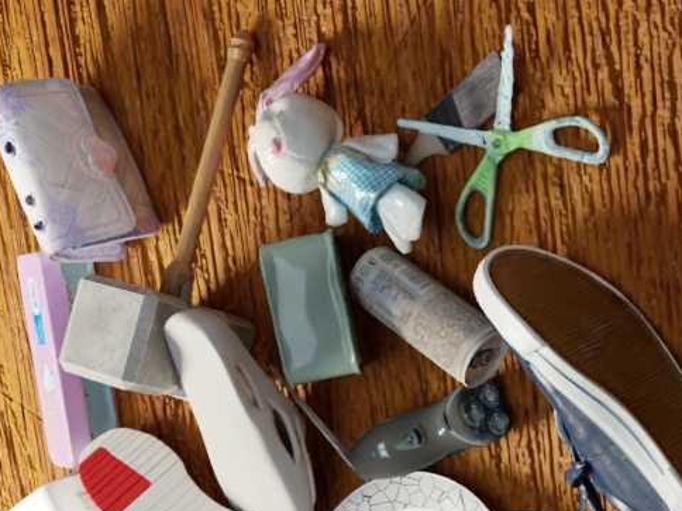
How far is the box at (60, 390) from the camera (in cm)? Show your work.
Edge pixels: (37, 252), (74, 468)
Real size across the view ~ 21.4 cm
Size in pixels = sqrt((74 - 37)**2 + (468 - 252)**2) = 219 px
Focal length ~ 1290 px
Distance = focal length * real size / size in pixels = 1290 * 21.4 / 219 = 126.1 cm
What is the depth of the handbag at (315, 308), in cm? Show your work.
Edge pixels: (294, 237), (323, 380)
Real size across the view ~ 12.1 cm
Size in pixels = sqrt((323 - 294)**2 + (380 - 237)**2) = 146 px
Distance = focal length * real size / size in pixels = 1290 * 12.1 / 146 = 106.9 cm
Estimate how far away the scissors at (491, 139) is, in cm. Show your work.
Edge pixels: (461, 238), (594, 121)
Real size across the view ~ 13.6 cm
Size in pixels = sqrt((594 - 461)**2 + (238 - 121)**2) = 177 px
Distance = focal length * real size / size in pixels = 1290 * 13.6 / 177 = 99.1 cm
